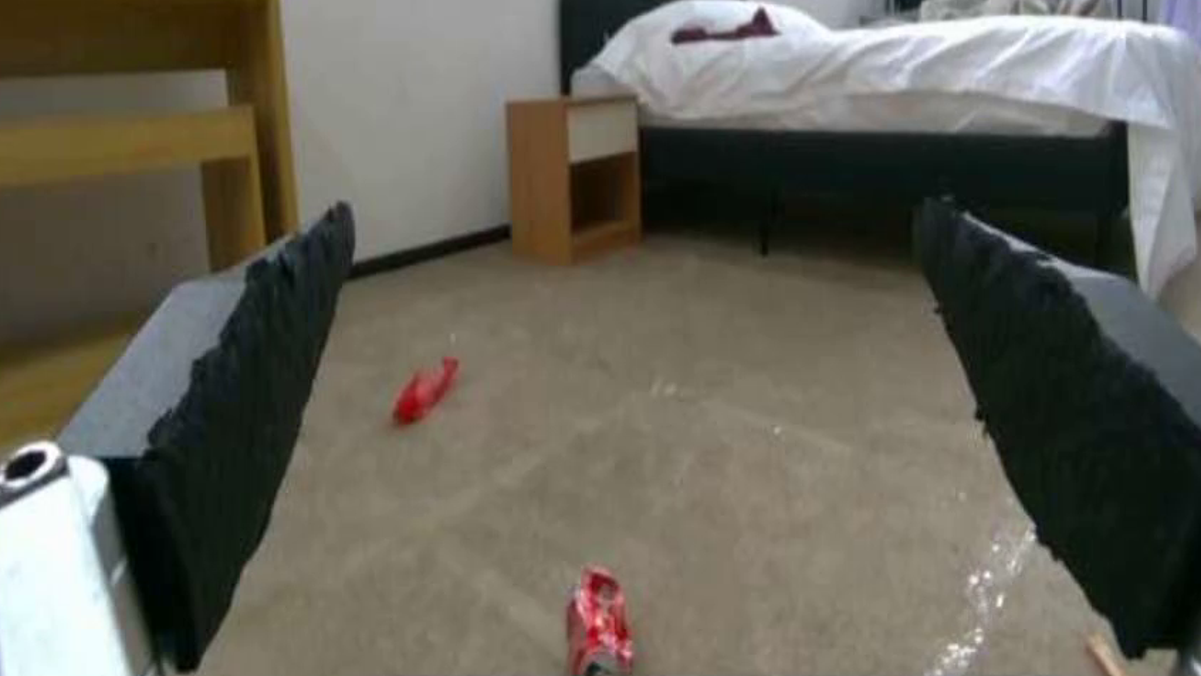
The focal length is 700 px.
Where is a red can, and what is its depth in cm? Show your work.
Pixel: (599, 617)
Opposite edges: (565, 624), (629, 622)
Size in the image = √((629 − 565)² + (624 − 622)²) = 64 px
True size ≈ 7.3 cm
Depth = focal length × true size ÷ size in the image = 700 × 7.3 ÷ 64 = 79.8 cm
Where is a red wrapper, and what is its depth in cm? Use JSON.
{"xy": [423, 386], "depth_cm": 143.7}
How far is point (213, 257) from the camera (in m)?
2.010
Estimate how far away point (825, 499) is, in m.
1.065
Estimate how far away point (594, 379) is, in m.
1.528
